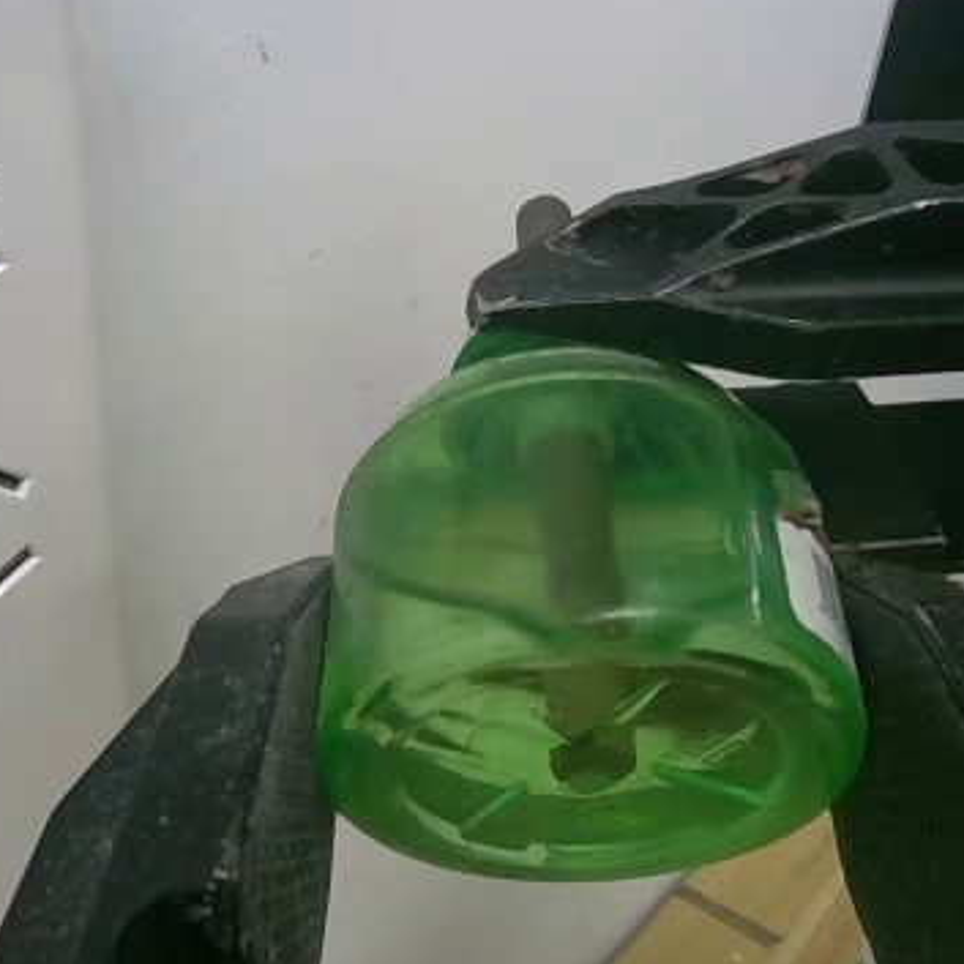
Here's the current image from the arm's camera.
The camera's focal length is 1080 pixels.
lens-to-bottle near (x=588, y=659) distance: 71 mm
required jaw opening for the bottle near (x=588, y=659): 37 mm
